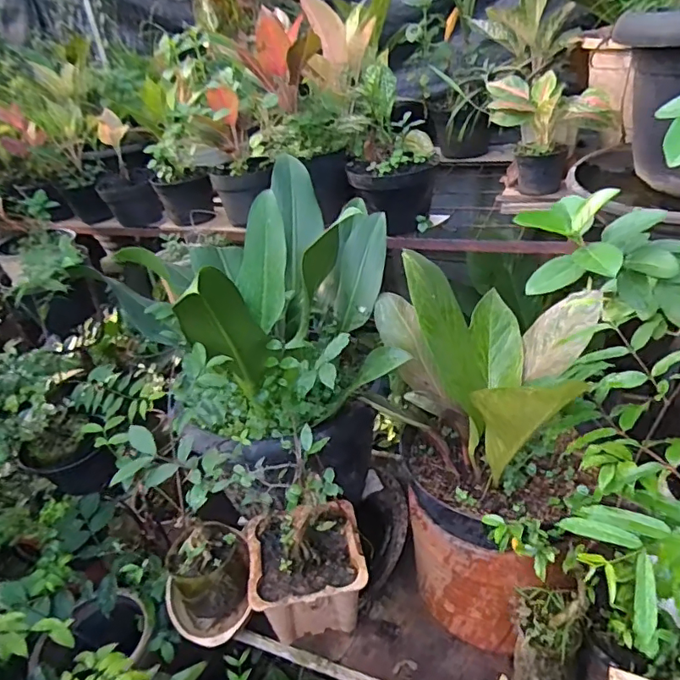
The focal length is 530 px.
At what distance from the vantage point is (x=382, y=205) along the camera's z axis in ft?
3.845

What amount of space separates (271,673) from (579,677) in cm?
72.5

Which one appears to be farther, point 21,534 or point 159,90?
point 159,90

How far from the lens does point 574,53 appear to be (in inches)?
55.01

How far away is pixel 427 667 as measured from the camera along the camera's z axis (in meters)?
0.863

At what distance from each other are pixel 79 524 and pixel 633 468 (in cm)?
99.6

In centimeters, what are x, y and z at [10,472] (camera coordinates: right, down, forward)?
(-85.3, 34.3, 136.6)

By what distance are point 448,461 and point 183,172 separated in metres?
1.033

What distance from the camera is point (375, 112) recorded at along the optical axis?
3.787 feet

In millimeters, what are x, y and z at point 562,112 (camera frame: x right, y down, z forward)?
(487, -498, 1153)

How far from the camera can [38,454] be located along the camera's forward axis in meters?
1.002

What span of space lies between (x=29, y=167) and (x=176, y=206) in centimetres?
59.7

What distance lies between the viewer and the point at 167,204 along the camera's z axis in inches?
56.83

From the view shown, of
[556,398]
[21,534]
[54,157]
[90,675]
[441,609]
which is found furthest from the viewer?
[54,157]

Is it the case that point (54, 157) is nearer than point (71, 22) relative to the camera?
Yes

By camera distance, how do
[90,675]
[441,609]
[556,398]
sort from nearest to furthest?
[556,398] < [90,675] < [441,609]

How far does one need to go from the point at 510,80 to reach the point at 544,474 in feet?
3.076

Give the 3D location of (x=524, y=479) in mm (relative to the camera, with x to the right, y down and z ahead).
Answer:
(290, 219, 827)

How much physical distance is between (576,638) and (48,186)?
1786 millimetres

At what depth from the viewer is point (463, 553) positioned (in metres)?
0.783

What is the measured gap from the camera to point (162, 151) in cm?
138.8

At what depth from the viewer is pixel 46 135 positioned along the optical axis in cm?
150.6
